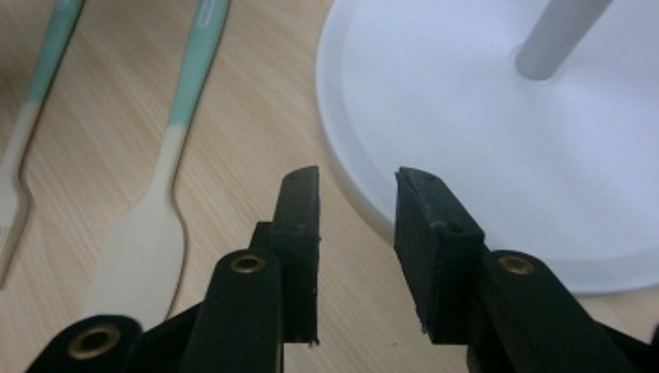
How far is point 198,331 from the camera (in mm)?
56

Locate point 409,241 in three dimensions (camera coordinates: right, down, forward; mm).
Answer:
(18, 12, 91)

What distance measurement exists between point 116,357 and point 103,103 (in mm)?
195

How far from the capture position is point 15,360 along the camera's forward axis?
17.4 centimetres

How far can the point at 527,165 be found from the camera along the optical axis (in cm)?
17.2

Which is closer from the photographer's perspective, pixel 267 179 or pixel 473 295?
pixel 473 295

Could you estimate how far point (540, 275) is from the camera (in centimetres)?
6.9

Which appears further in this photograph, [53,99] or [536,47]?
[53,99]

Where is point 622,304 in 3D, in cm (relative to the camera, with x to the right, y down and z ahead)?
(11.6, 4.7, 16.2)

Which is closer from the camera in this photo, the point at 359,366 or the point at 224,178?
the point at 359,366

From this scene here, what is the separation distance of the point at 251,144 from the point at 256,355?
0.508 feet

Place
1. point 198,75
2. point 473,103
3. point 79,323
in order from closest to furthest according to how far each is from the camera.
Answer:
point 79,323 → point 473,103 → point 198,75

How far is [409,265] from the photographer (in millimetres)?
92

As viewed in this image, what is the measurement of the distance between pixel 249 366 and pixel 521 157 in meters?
0.158

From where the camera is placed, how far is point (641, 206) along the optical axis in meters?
0.162

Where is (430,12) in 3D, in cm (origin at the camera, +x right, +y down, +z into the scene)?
(5.1, -8.8, 20.2)

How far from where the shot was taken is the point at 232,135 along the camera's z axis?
0.658 ft

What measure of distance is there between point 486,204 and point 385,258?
4.8 cm

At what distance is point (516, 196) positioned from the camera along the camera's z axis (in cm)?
16.8

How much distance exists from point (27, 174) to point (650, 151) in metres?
0.291

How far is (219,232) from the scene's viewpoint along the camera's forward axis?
18.5cm

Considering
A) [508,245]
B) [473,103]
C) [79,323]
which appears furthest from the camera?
[473,103]

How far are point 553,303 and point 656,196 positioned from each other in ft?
0.460
